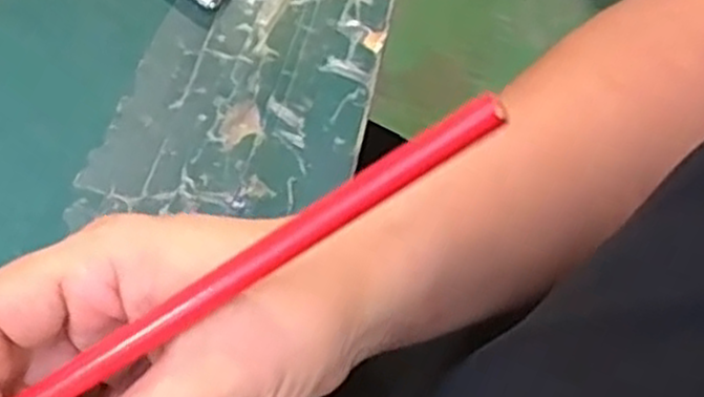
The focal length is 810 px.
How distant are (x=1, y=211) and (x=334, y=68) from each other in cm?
14.6

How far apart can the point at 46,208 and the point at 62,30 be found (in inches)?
3.21

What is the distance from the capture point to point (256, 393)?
7.80 inches

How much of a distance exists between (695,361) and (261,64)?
21.1 centimetres

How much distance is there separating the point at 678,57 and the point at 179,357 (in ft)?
0.678

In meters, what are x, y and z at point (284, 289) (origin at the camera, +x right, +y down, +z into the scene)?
(-0.018, 0.023, 0.207)

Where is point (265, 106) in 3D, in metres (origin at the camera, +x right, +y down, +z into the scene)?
(-0.036, -0.037, 0.331)

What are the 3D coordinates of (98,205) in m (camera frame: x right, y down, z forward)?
(-0.100, 0.002, 0.309)

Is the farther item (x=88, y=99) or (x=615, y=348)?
(x=88, y=99)

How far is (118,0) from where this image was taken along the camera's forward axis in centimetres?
34.6

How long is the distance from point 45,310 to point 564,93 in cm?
19.0

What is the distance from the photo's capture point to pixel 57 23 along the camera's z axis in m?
0.340

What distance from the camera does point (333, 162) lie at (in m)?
0.324

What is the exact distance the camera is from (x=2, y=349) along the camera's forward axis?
196mm

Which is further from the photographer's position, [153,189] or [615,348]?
[153,189]

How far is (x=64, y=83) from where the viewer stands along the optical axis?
0.326 metres

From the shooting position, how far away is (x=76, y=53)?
1.097ft

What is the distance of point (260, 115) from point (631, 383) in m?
0.187

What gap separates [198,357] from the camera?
0.193 m

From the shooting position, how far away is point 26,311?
0.642 ft
